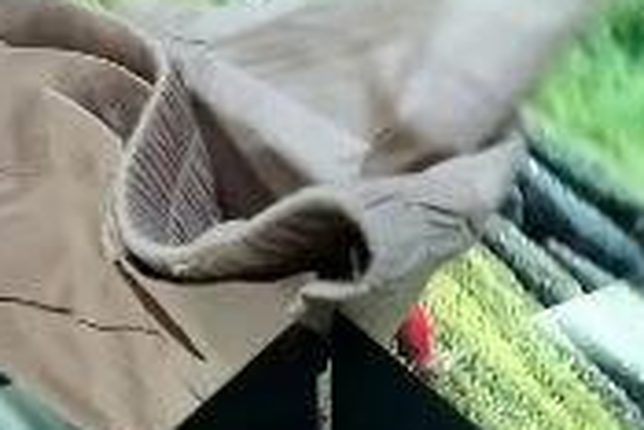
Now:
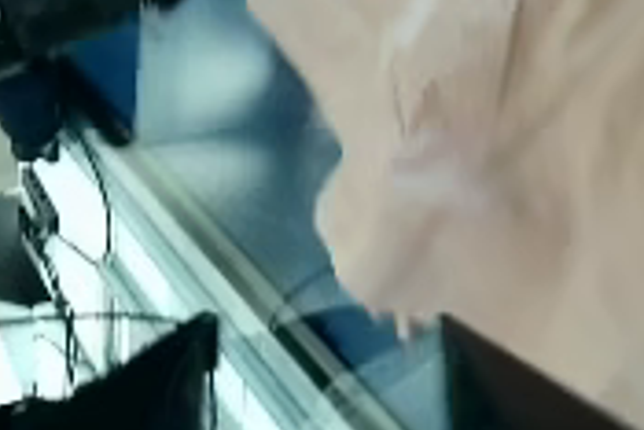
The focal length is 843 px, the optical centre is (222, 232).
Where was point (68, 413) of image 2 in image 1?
on the gripper
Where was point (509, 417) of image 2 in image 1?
on the gripper
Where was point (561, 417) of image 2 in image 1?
on the gripper
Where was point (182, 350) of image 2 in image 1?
on the gripper
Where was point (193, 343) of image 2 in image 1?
on the gripper
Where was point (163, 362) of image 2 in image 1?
on the gripper
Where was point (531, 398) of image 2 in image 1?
on the gripper
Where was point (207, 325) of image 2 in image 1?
on the gripper
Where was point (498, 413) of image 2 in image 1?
on the gripper
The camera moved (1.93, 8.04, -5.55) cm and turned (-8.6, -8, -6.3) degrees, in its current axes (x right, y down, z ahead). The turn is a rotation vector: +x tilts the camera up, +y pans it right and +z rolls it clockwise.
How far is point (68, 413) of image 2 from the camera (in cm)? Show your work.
Same point in image 1: it moves with the camera, so can't triangulate
Depth by eye: about 11.9 cm
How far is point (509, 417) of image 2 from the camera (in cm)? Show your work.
Same point in image 1: it moves with the camera, so can't triangulate
Depth by eye: about 12.0 cm
